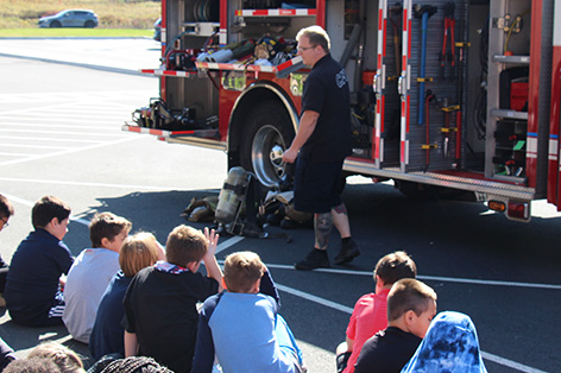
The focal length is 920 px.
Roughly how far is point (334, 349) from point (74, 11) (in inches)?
2217

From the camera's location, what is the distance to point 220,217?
9356 millimetres

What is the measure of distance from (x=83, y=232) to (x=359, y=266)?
2.91 m

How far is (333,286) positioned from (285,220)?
2262 millimetres

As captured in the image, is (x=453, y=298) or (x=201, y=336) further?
(x=453, y=298)

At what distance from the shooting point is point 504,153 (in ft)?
26.3

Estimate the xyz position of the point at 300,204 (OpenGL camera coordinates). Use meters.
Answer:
(0.17, -0.16, -7.98)

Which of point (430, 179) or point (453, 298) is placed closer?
point (453, 298)

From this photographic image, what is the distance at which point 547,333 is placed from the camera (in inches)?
243

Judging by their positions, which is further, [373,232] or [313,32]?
[373,232]

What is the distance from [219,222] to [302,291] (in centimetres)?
230

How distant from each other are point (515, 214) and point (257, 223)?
113 inches

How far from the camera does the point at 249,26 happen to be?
10.9 m

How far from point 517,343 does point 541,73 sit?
2.40 meters

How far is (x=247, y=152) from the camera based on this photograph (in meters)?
10.6

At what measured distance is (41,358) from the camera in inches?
131

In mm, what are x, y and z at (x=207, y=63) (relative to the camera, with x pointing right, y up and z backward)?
(-843, 1423, -10688)

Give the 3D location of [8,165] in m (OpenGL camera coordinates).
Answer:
(-3.85, 0.30, -13.28)

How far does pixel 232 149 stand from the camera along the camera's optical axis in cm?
1074

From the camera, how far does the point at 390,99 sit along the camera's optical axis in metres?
8.89

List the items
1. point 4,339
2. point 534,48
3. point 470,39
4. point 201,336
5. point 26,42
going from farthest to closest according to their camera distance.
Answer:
point 26,42 → point 470,39 → point 534,48 → point 4,339 → point 201,336

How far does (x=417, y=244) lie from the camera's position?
347 inches

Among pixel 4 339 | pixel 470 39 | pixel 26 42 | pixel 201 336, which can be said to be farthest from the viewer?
pixel 26 42
